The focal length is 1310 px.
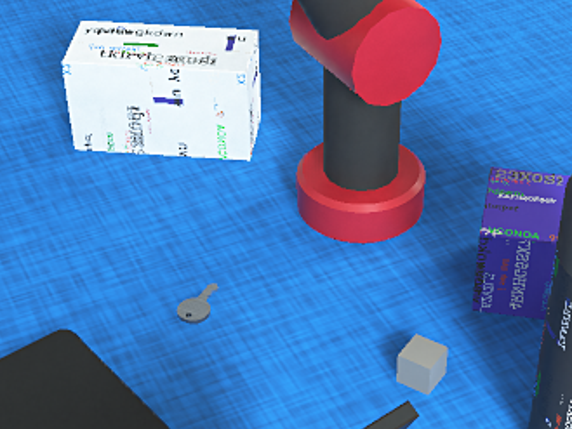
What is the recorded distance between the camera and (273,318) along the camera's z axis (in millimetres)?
865

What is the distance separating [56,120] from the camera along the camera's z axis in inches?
41.36

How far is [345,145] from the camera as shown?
895 millimetres

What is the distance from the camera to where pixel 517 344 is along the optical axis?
84.2 cm

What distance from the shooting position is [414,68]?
0.855m

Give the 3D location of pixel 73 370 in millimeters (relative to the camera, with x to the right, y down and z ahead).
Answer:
(-131, 97, 814)

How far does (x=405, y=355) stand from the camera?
803 millimetres

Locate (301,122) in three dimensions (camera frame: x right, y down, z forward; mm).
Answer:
(13, -73, 1044)

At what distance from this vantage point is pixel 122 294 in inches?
34.92

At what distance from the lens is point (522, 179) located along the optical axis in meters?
0.870

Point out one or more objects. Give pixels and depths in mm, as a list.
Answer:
- key (197, 306): 871 mm
- box (164, 89): 973 mm
- block (421, 363): 797 mm
